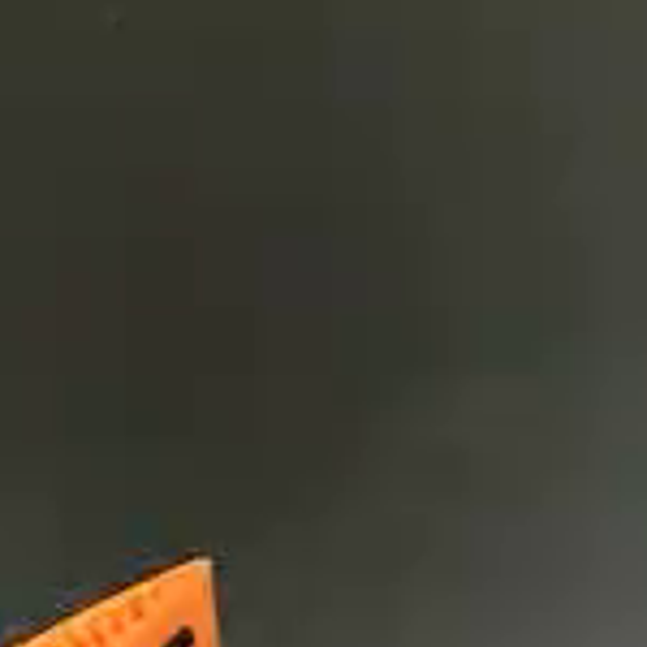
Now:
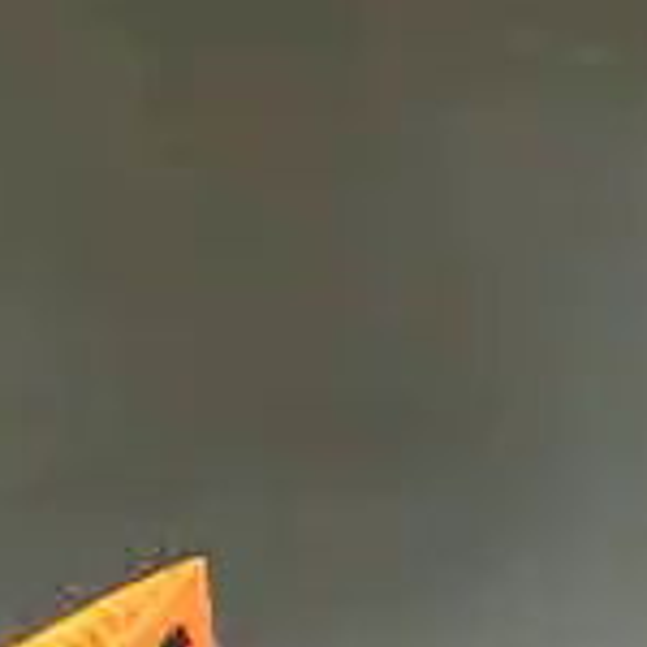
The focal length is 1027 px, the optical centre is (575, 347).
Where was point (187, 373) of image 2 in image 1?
[305, 79]
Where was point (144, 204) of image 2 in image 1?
out of view
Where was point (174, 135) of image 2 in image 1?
out of view
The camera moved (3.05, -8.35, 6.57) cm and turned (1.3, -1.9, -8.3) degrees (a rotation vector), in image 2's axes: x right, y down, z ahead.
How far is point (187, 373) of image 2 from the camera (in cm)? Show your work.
Match in image 1: (305, 79)
Lens distortion: small
Corrected for the turn = (305, 79) rotated by (-1.3, 1.9, 8.3) degrees = (382, 72)
Parallax in y = 72 - 373 = -301 px
Pixels from centre = 72 - 347 = -275 px
Depth = (focal length * move down - pixels from centre * move ahead) / parallax = (1027 * (-8.35) - (-275) * 6.57) / (-301) = (-8575.45 - (-1806.75)) / (-301) = -6768.7 / (-301) = 22.5 cm
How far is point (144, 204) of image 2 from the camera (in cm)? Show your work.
Match in image 1: out of view, so can't triangulate
Depth by eye: about 19.9 cm
